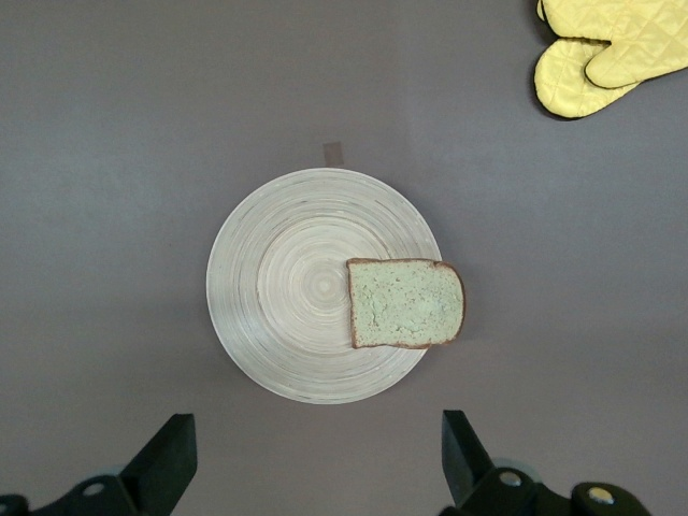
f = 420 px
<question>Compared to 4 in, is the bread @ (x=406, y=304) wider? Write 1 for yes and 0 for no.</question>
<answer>1</answer>
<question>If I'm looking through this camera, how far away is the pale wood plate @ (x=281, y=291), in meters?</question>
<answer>Looks like 0.553 m.</answer>
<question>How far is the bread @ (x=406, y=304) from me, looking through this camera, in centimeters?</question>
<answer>I'd say 50.7 cm.</answer>
